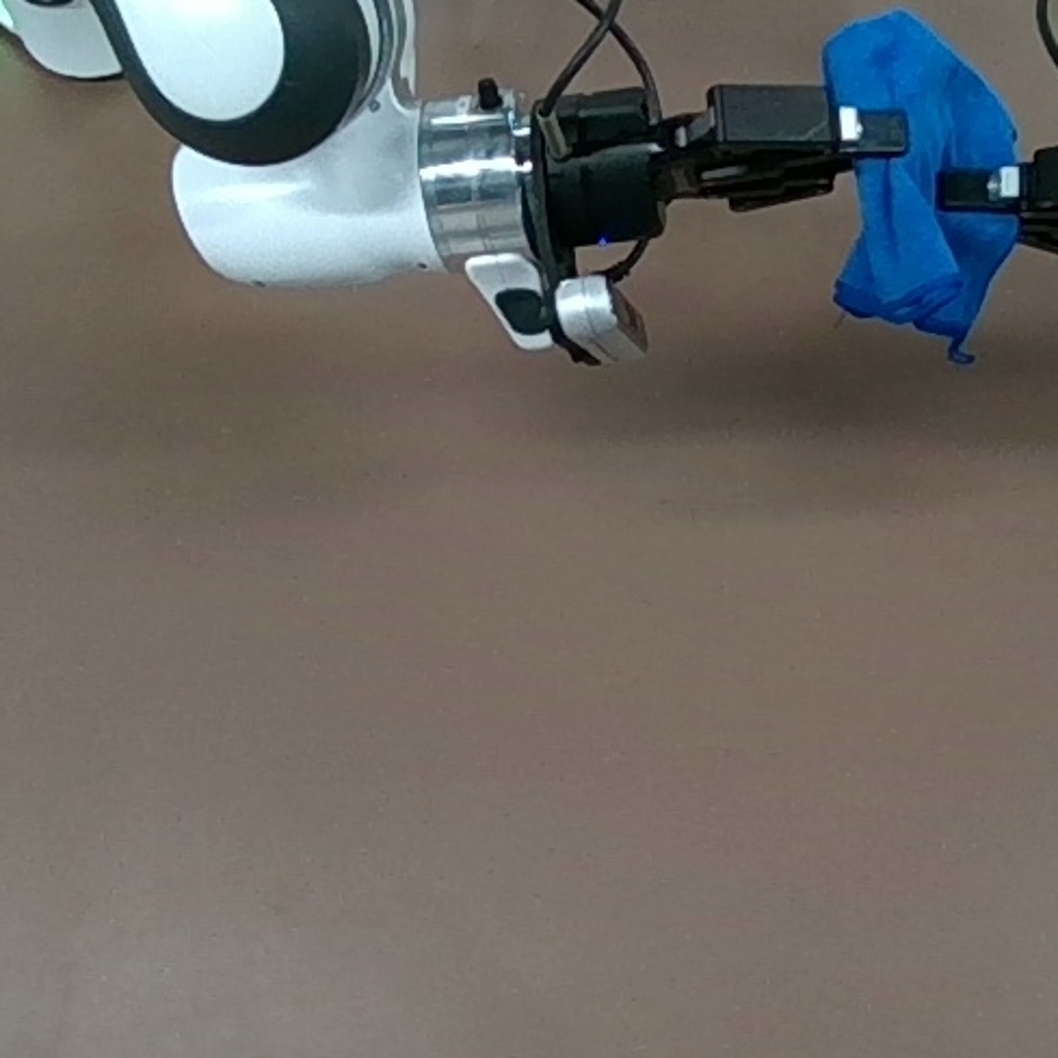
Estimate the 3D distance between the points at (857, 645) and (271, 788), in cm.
46.3
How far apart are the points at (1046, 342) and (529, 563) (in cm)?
47.2
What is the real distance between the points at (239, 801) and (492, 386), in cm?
38.8
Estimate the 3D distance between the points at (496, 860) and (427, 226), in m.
0.539
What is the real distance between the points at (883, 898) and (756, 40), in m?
0.762
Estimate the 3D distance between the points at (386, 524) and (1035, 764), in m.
0.544
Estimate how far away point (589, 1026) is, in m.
1.008
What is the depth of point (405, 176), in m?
0.678
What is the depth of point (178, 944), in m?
1.036
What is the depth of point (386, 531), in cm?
114.7
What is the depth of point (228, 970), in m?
1.027
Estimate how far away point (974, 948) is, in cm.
102.2
